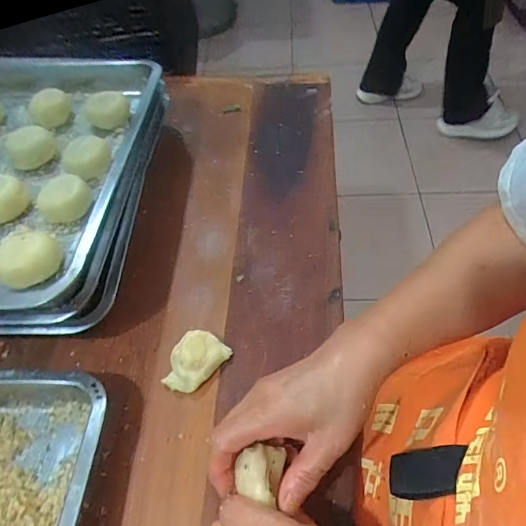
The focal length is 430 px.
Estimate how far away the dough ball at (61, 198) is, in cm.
45.3
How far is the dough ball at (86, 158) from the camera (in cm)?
49.8
